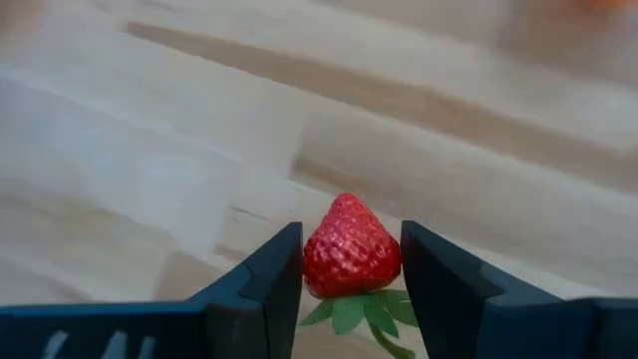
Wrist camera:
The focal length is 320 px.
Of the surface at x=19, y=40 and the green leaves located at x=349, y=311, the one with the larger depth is the surface at x=19, y=40.
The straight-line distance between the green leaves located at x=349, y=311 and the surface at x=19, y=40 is 232 millimeters.
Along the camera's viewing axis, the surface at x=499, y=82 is 151 millimeters out.
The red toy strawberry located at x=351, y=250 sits 100 millimeters from the camera.
